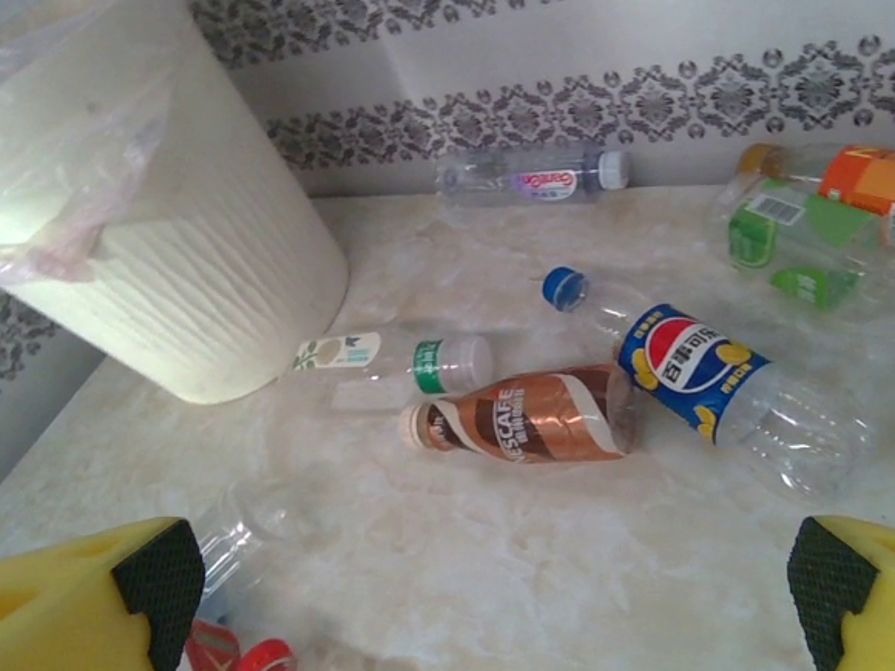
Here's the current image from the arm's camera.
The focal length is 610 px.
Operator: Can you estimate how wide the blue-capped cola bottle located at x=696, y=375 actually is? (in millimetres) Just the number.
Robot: 54
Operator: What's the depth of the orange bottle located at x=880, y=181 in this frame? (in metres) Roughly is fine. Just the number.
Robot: 0.38
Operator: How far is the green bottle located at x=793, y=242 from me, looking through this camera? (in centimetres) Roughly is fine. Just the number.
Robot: 38
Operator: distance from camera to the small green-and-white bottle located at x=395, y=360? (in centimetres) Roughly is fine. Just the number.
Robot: 45
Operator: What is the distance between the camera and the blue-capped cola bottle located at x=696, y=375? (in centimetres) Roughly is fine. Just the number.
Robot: 34
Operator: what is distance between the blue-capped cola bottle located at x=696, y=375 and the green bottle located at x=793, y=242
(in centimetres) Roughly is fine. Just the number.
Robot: 11
